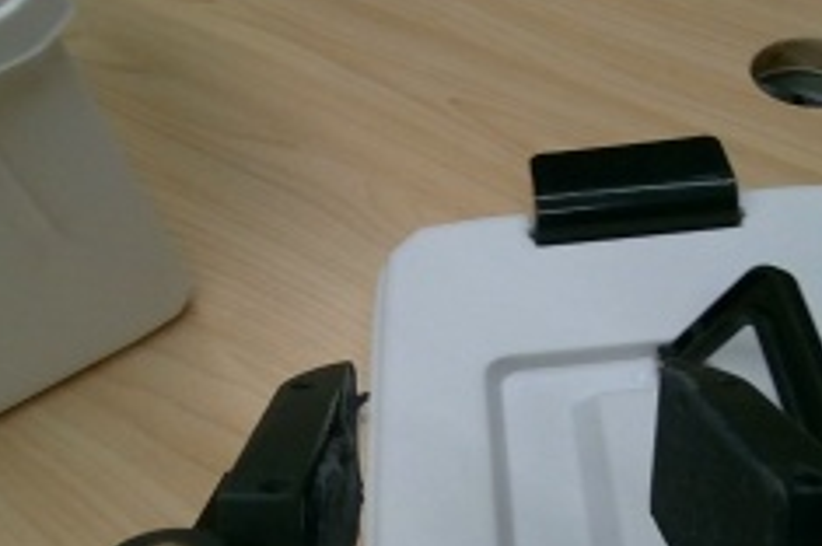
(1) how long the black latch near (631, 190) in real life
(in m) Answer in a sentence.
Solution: The overall length of the black latch near (631, 190) works out to 0.063 m.
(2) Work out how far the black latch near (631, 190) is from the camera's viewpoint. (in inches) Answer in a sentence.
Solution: The z-distance from the camera to the black latch near (631, 190) is 9.6 in.
